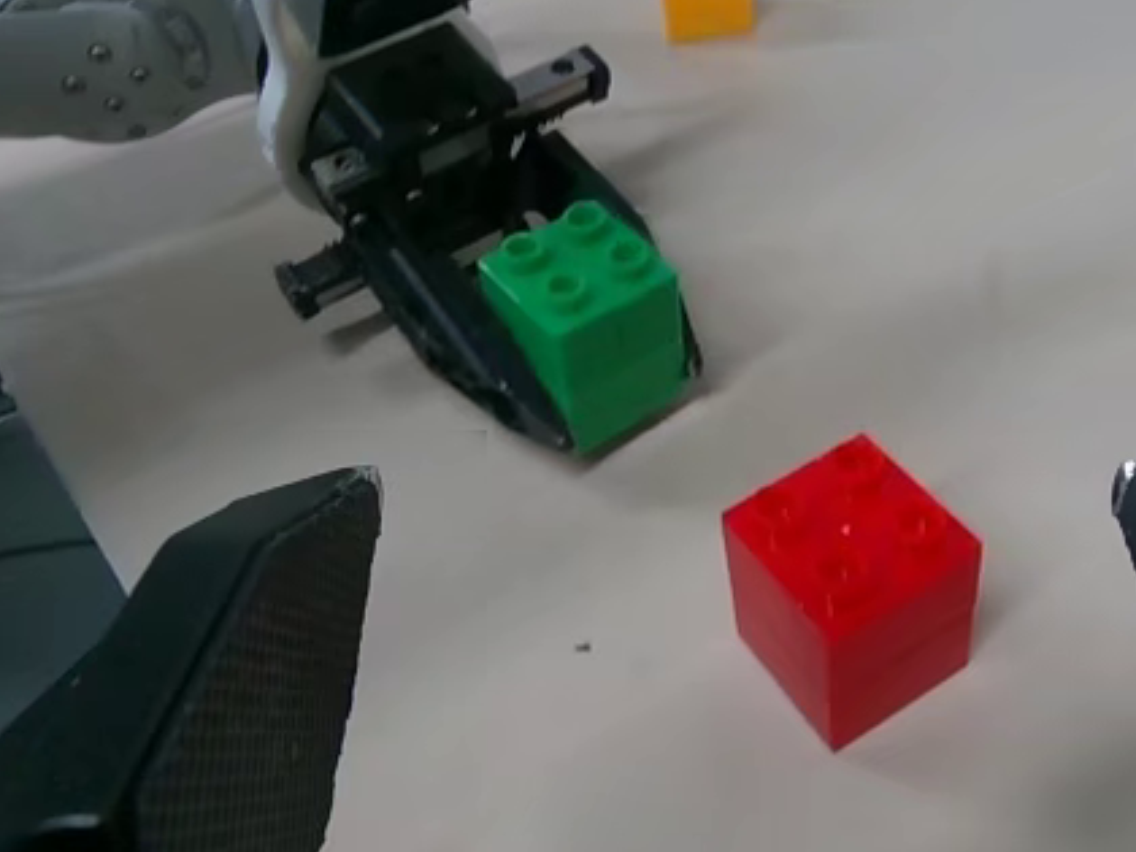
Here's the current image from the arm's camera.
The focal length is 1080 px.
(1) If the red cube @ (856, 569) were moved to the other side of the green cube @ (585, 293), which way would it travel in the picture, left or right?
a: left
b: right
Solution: a
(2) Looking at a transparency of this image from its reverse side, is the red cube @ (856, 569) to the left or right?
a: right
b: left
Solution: b
